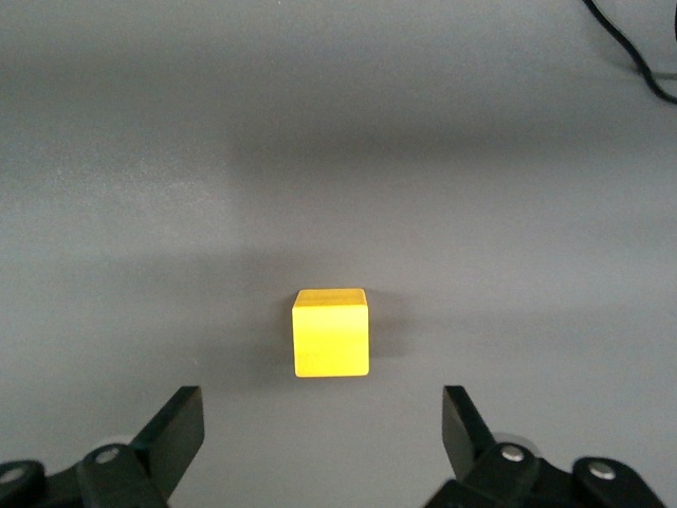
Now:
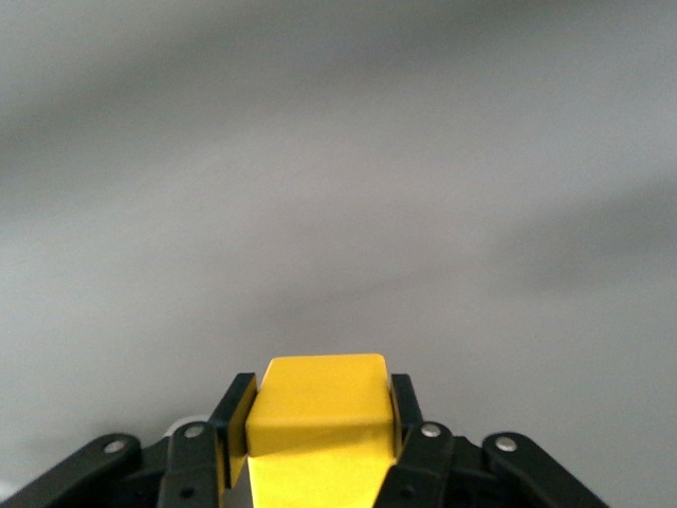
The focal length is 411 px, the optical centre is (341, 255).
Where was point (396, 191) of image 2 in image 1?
[3, 300]
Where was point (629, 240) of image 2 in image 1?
[217, 398]
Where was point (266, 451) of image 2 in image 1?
moved
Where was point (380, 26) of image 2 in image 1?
[9, 141]
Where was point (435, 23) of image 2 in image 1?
[62, 156]
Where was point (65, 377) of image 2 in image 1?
out of view
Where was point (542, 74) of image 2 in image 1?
[152, 230]
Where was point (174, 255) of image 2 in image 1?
out of view
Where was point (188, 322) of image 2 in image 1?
out of view
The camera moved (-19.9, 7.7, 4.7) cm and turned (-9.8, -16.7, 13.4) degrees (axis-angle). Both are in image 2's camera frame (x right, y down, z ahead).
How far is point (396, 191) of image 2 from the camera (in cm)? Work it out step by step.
In image 1: (3, 300)
Lens distortion: small
Corrected for the turn = (3, 300) rotated by (9.8, 16.7, -13.4) degrees = (179, 279)
Parallax in x = 179 - 396 = -217 px
Pixels from centre = 179 - 341 = -162 px
Depth = (focal length * move right - pixels from centre * move ahead) / parallax = (411 * (-19.9) - (-162) * 4.7) / (-217) = (-8178.9 - (-761.4)) / (-217) = -7417.5 / (-217) = 34.2 cm
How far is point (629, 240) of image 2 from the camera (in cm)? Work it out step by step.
In image 1: (217, 398)
Lens distortion: small
Corrected for the turn = (217, 398) rotated by (9.8, 16.7, -13.4) degrees = (368, 329)
Parallax in x = 368 - 629 = -261 px
Pixels from centre = 368 - 341 = 27 px
Depth = (focal length * move right - pixels from centre * move ahead) / parallax = (411 * (-19.9) - 27 * 4.7) / (-261) = (-8178.9 - 126.9) / (-261) = -8305.8 / (-261) = 31.8 cm
